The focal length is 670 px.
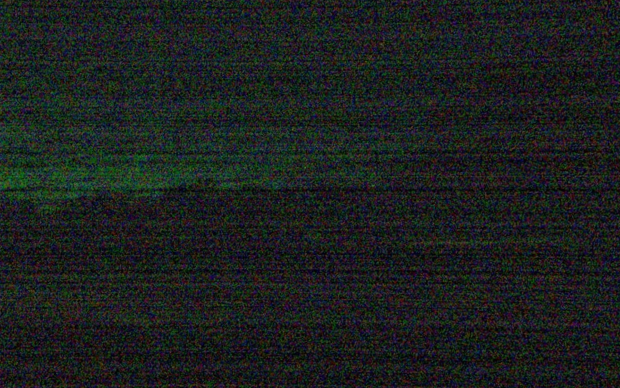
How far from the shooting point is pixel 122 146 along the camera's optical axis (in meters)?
20.5

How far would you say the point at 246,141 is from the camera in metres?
21.8

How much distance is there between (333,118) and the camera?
631 inches

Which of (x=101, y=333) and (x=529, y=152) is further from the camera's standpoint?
(x=529, y=152)

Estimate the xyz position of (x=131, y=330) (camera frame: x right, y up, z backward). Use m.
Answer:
(-2.03, -1.48, -7.30)

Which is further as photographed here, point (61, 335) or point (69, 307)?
point (61, 335)

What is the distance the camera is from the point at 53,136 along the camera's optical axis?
2132 cm

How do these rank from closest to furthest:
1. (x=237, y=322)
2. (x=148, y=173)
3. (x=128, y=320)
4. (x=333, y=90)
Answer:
(x=237, y=322), (x=128, y=320), (x=333, y=90), (x=148, y=173)

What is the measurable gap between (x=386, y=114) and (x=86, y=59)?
839 centimetres

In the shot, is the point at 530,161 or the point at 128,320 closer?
the point at 128,320

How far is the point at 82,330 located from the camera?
879 centimetres

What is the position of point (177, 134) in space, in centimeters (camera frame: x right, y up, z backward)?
(-389, 167, -1915)

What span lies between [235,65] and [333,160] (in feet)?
14.7

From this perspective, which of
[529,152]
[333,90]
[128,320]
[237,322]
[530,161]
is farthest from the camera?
[529,152]

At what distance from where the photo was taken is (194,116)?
1888cm

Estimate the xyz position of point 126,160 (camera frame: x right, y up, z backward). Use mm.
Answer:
(-5752, 1010, -20327)

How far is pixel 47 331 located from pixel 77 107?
62.0 feet

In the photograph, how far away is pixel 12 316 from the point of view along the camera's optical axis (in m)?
7.67

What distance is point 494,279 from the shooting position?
12747 millimetres

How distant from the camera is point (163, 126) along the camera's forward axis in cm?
2250

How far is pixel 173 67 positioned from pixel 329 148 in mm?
6273

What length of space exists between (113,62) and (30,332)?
44.9ft

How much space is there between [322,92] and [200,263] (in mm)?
5242
